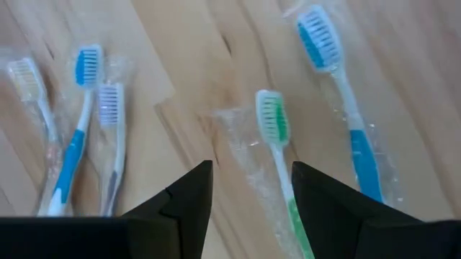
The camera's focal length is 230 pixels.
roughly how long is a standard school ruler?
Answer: about 30 cm
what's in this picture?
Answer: several toothbrushes, at least some in clear plastic wrappers, lie on a wooden surface with dark gripper fingers at the bottom edge.
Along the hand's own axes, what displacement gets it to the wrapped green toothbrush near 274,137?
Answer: right 1.4 cm, up 0.6 cm, forward 2.7 cm
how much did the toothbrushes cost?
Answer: can't tell from the photo
